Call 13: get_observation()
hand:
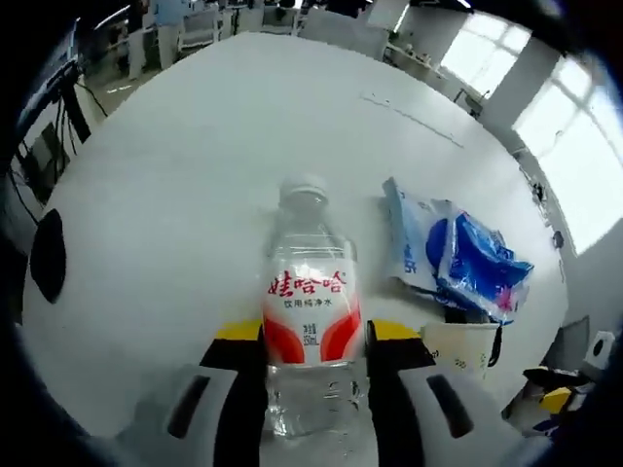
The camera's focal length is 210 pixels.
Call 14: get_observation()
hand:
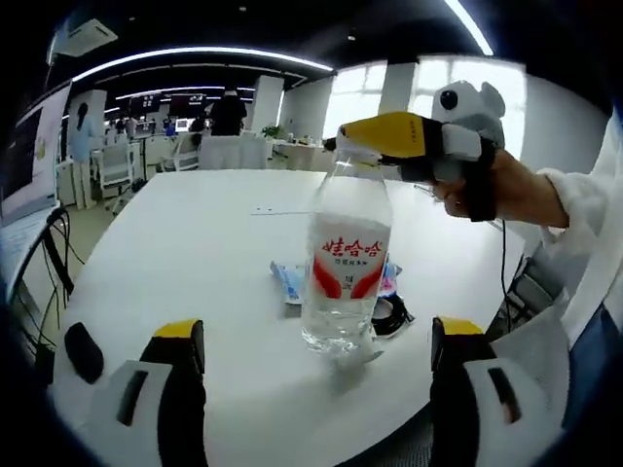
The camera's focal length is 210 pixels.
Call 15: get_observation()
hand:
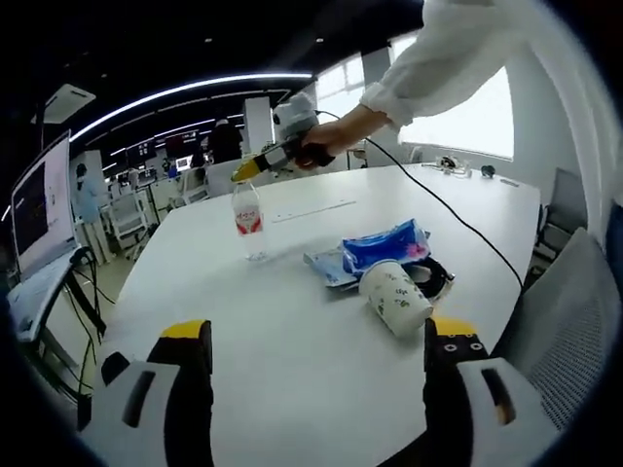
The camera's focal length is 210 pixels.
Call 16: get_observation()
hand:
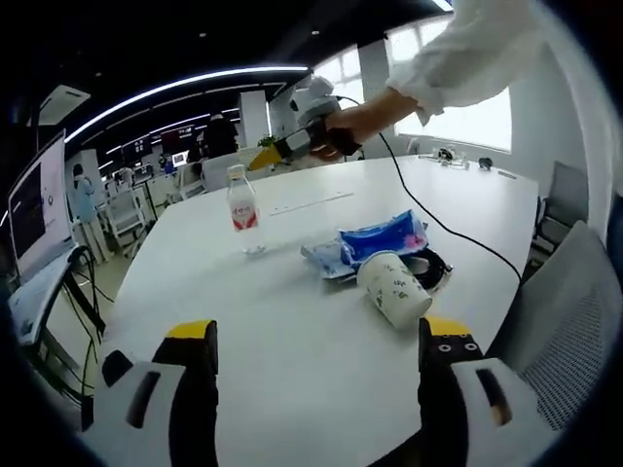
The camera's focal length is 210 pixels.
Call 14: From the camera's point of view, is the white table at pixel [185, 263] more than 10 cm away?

Yes

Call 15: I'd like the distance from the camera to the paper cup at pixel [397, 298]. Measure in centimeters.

About 20.0 cm

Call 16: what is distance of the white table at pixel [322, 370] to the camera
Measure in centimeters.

About 17.8 cm

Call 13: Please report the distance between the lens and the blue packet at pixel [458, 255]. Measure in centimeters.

About 15.3 cm

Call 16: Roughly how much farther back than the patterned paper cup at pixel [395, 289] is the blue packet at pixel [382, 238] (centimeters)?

About 11.4 cm

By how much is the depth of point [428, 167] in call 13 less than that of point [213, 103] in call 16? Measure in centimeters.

406.3 cm

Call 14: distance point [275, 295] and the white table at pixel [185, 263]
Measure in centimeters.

About 18.8 cm

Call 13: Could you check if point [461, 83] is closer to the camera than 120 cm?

No

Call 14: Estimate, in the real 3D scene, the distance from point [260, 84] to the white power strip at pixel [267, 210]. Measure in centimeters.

About 580.8 cm

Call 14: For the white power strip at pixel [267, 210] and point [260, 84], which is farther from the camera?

Point [260, 84]

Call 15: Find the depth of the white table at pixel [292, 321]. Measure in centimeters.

About 25.2 cm

